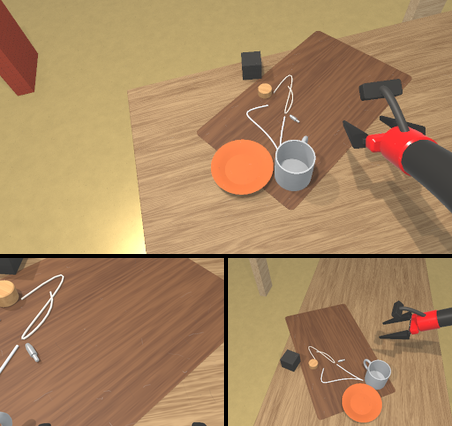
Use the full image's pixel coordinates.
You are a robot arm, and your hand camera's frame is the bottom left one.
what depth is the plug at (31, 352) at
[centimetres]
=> Approximately 28.8 cm
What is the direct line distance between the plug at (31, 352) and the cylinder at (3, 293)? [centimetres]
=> Approximately 11.2 cm
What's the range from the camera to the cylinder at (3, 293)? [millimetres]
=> Approximately 326 mm
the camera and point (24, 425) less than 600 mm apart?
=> Yes
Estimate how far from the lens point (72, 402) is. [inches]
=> Approximately 10.3 in
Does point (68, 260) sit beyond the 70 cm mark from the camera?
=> No
